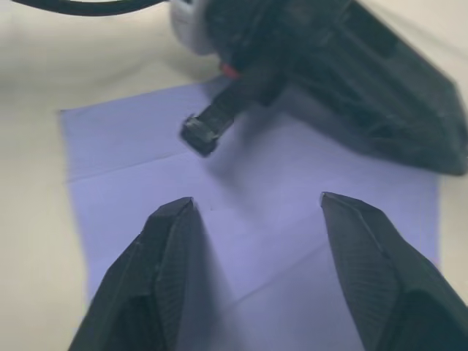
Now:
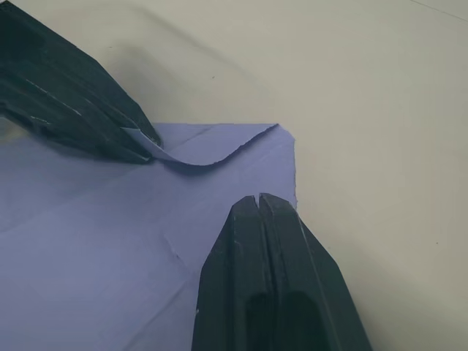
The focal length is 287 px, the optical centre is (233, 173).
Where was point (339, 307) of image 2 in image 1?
on the gripper
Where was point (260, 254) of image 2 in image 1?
on the gripper
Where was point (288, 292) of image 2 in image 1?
on the gripper
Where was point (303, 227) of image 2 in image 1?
on the gripper
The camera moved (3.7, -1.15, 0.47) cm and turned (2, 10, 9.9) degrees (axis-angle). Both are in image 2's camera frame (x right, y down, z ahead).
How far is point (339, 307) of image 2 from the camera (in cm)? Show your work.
Same point in image 1: it moves with the camera, so can't triangulate
Depth ≈ 5.5 cm
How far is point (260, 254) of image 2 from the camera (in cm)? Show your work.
Same point in image 1: it moves with the camera, so can't triangulate
Depth ≈ 6.3 cm
